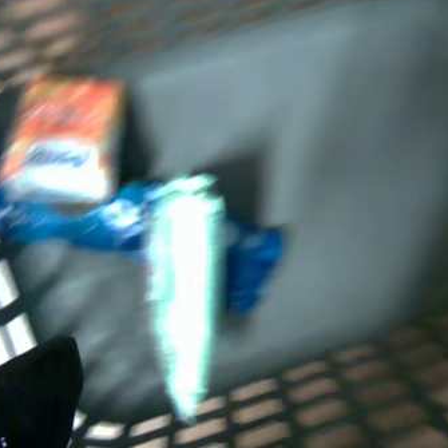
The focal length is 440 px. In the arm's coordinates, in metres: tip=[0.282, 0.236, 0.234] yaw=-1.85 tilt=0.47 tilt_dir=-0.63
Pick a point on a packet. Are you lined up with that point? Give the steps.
Packet: pixel (58, 161)
Spot straight below the gripper: (232, 253)
Error right in the image ≈ -0.098 m
Error up in the image ≈ 0.056 m
Image right, in the arm's axes = (cos(yaw), sin(yaw)) = (cos(-1.85), sin(-1.85)) = (-0.276, -0.961)
Image up, in the arm's axes = (-sin(yaw), cos(yaw)) = (0.961, -0.276)
Move = error right · image right + error up · image up = -0.098 · (-0.276, -0.961) + 0.056 · (0.961, -0.276) = (0.081, 0.079) m
New position = tip + move = (0.282, 0.236) + (0.081, 0.079) = (0.363, 0.315) m
Distance to move = √(0.081² + 0.079²) = 0.113 m
Lined up (within 0.02 m)? 0.113 ≥ 0.02, so no
